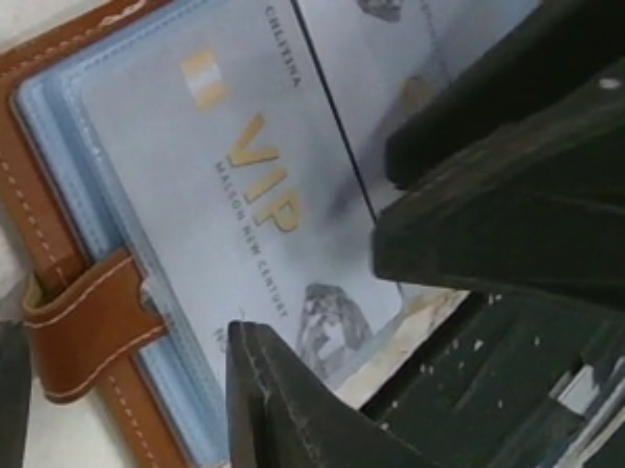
[request] Is the spot at pixel <283, 310> more in the foreground than the spot at pixel <594, 157>? Return a boolean.
[reply] false
[request] Is the spot at pixel <368, 178> more in the foreground than the spot at pixel <251, 452>? Return a boolean.
[reply] false
[request] Is the spot at pixel <529, 272> more in the foreground than the spot at pixel <318, 314>? Return a boolean.
[reply] true
[request] How far does the spot at pixel <506, 17> lie from the point of view of this shot in meters? Round it.
[reply] 0.23
